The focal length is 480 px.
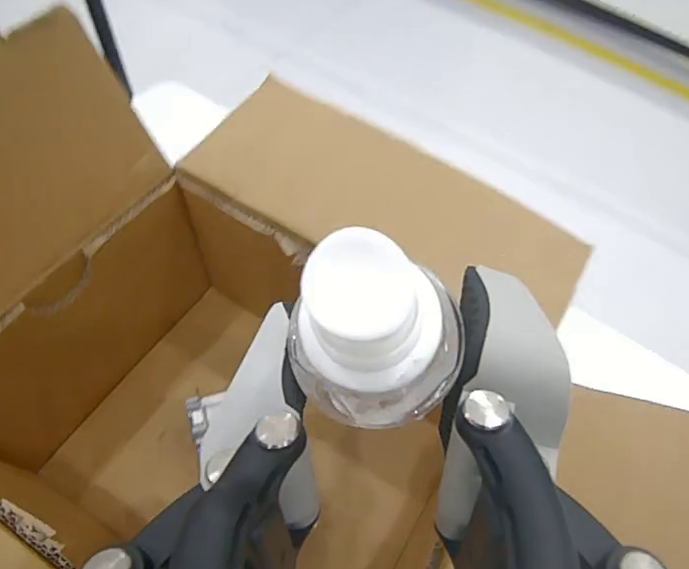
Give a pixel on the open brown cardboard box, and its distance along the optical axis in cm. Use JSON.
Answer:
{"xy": [25, 299], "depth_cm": 31.3}

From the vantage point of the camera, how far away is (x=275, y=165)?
37.0 centimetres

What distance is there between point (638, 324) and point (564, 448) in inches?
46.63

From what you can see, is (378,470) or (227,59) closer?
(378,470)

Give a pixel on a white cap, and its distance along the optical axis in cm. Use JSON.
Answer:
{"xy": [359, 304], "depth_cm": 8.2}

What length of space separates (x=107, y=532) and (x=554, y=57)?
2094mm

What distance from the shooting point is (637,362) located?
1.565 feet

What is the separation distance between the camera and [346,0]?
6.264ft

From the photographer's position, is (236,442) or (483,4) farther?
(483,4)

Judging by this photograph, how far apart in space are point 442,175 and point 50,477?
1.277 feet

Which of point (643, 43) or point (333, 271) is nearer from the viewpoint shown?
point (333, 271)

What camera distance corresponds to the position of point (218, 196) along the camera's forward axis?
14.39 inches

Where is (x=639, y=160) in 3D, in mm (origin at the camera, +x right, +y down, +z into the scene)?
(1031, -430, 1574)

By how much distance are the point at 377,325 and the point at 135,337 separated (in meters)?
0.400

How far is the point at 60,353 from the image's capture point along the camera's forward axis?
1.190 ft

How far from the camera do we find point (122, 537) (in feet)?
1.226

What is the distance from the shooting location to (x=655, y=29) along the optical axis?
1822mm

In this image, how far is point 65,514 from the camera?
0.328m

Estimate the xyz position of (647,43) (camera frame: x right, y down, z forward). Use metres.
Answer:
(1.329, -1.062, 1.935)
